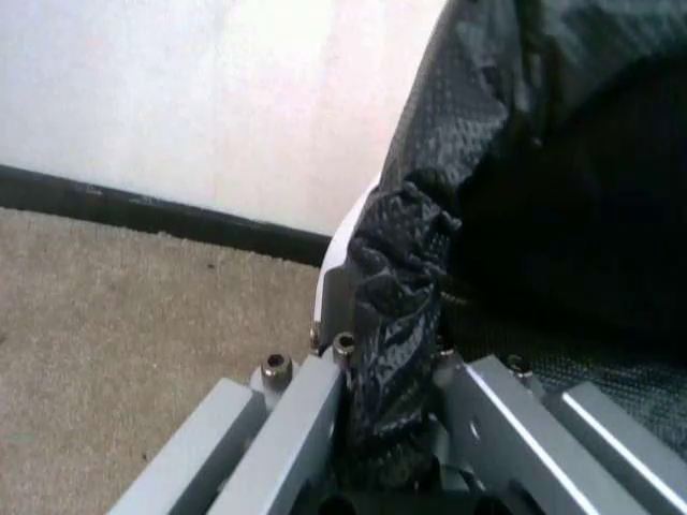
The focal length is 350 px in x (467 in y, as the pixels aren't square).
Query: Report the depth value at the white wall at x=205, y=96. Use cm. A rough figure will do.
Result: Around 39 centimeters.
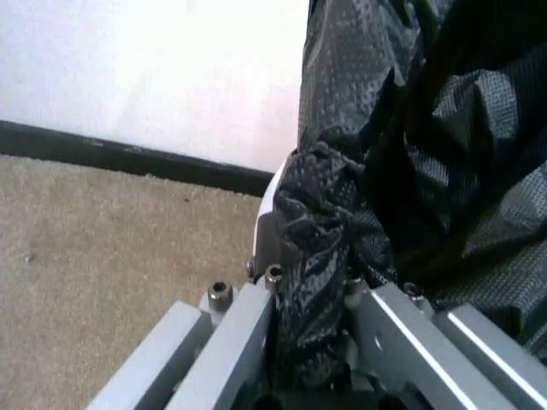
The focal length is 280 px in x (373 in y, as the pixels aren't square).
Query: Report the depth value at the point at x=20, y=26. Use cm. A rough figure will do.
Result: Around 36 centimeters.
